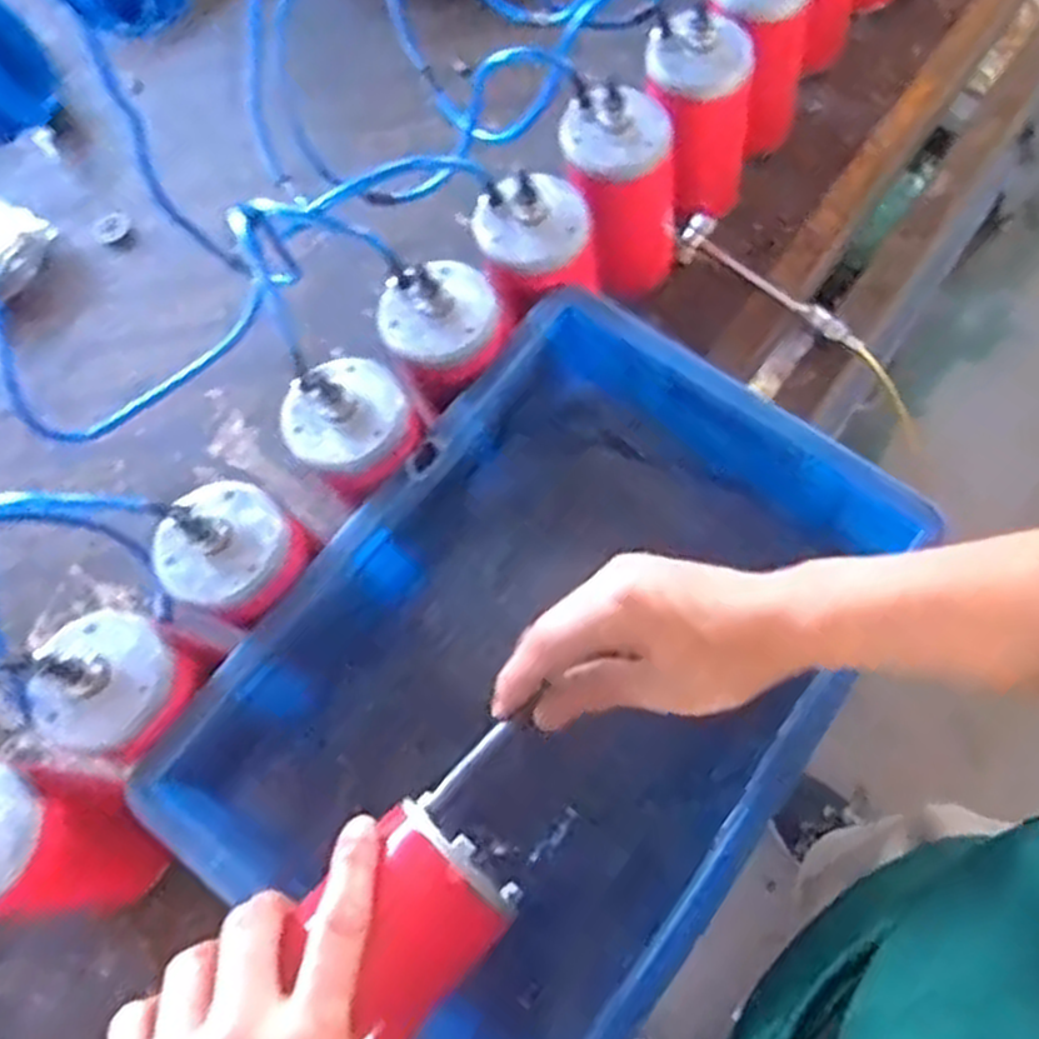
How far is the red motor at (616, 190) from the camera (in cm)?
71.2
